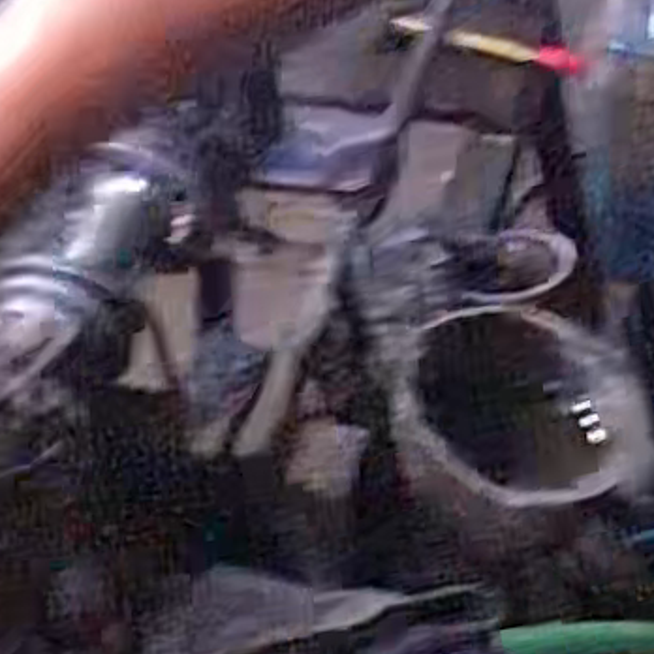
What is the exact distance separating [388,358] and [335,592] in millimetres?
131

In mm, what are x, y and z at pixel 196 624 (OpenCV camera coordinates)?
(-58, 132, 504)

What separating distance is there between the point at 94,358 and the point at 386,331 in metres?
0.157

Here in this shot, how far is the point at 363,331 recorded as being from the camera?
1.992ft

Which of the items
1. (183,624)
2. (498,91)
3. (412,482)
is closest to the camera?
(183,624)

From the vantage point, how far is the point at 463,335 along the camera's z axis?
1.987ft

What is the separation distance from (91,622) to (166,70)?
0.796 feet

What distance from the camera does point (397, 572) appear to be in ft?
1.753

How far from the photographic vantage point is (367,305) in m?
0.623

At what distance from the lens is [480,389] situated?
59.0 centimetres

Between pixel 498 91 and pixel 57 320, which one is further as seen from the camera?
pixel 498 91

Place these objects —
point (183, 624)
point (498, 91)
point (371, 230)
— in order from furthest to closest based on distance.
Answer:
point (498, 91) → point (371, 230) → point (183, 624)

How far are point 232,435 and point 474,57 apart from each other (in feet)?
1.292

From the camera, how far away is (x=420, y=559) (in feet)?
1.768

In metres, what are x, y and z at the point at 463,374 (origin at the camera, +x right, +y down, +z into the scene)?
(0.071, 0.025, 0.595)

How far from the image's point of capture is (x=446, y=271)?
0.643m

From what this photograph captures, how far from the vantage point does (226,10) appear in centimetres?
40.1

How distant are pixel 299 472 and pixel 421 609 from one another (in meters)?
0.088

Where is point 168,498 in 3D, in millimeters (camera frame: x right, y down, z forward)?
(-74, 80, 532)

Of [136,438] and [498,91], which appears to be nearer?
[136,438]

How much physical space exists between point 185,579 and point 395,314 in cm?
18.9

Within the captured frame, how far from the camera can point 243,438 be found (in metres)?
0.556

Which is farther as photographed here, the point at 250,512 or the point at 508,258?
the point at 508,258
